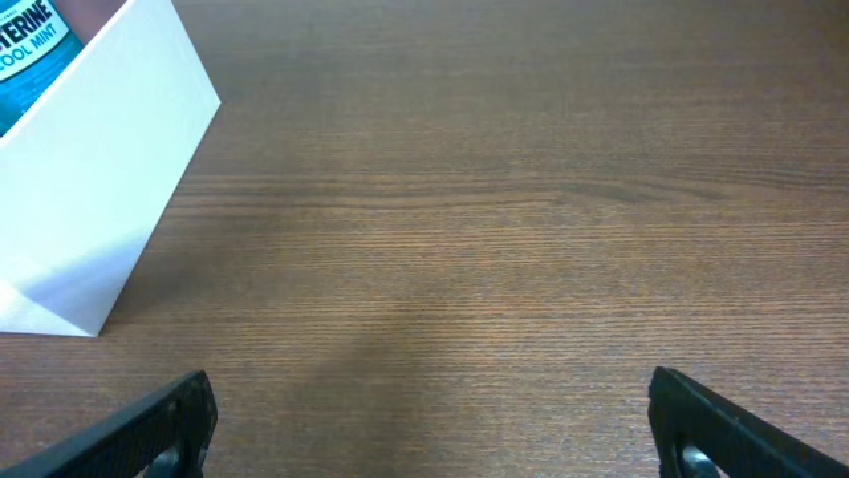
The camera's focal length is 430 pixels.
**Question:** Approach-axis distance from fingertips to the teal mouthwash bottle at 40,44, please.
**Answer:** 18.1 centimetres

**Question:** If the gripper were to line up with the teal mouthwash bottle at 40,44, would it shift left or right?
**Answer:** left

